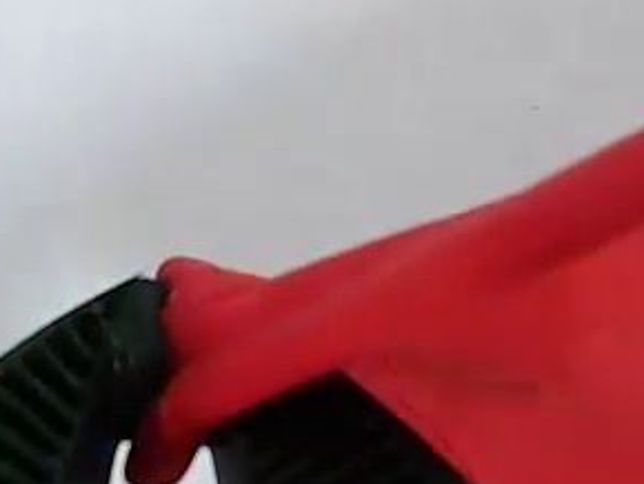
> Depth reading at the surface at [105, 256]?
252 millimetres.
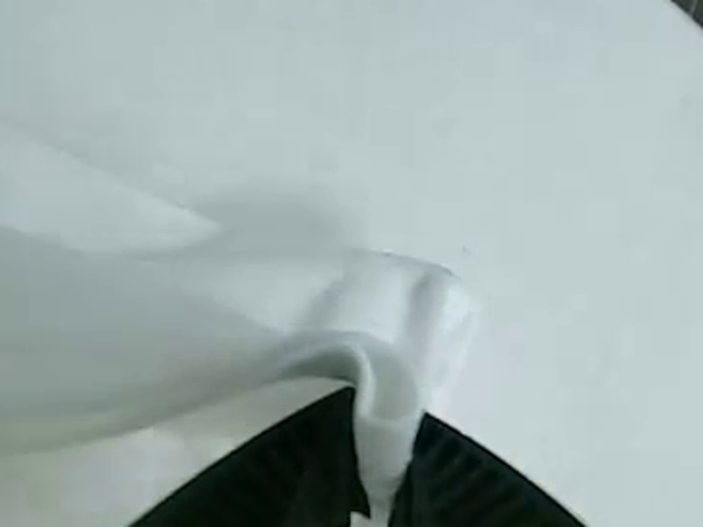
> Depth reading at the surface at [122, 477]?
155 millimetres.
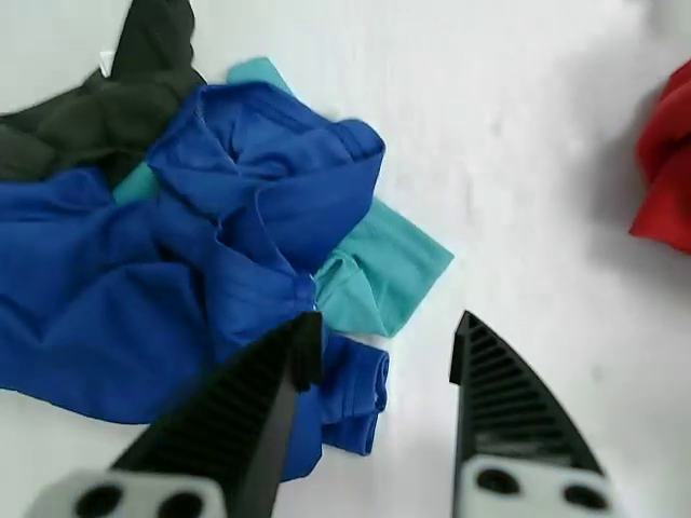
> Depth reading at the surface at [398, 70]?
278 millimetres.
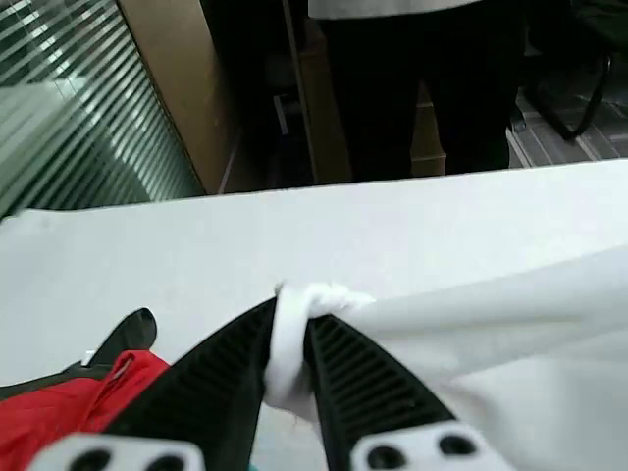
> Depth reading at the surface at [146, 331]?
401 millimetres.
